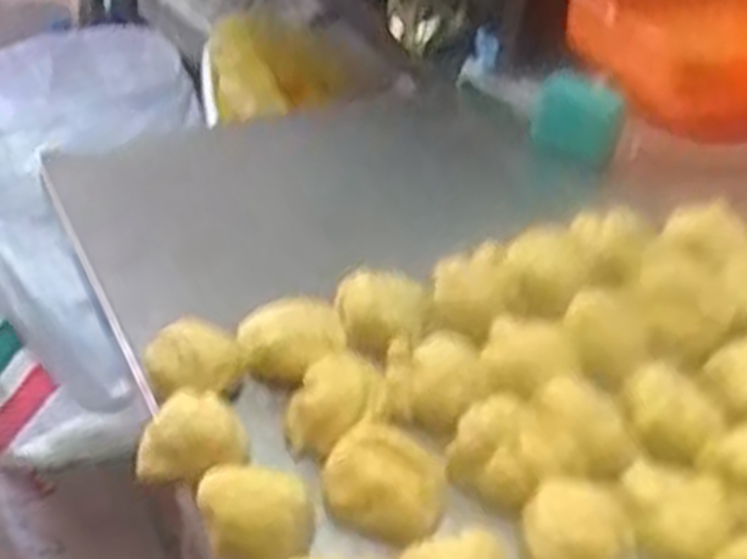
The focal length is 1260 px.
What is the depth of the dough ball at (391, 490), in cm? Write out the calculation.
Edges: (321, 480), (445, 480)
Physical size ~ 5.0 cm
Size in pixels = 445 - 321 = 124 px
Depth = focal length * physical size / size in pixels = 1260 * 5.0 / 124 = 50.8 cm
